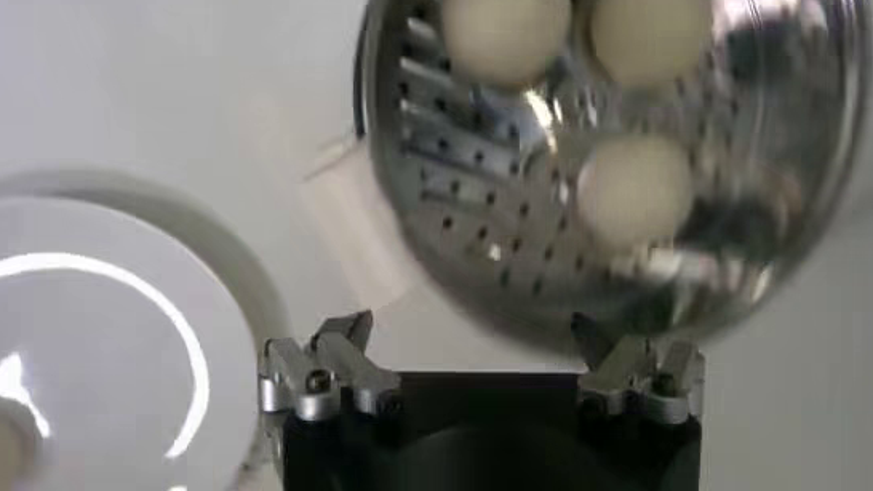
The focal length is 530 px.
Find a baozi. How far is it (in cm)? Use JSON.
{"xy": [633, 189], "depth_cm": 32.1}
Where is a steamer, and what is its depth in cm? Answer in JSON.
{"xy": [459, 143], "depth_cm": 32.9}
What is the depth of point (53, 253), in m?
0.410
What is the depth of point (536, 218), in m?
0.349
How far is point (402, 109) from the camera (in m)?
0.318
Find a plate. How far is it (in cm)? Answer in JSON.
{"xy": [90, 367], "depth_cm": 43.2}
